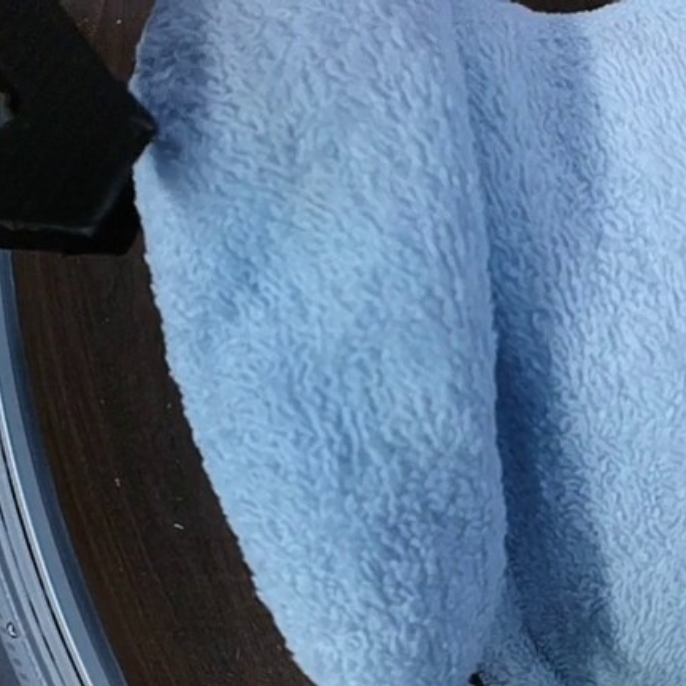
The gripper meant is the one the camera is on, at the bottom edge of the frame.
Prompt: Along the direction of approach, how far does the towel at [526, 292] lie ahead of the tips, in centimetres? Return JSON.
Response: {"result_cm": 3.5}

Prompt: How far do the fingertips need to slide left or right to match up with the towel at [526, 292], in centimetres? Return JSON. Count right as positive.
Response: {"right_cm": 2.3}

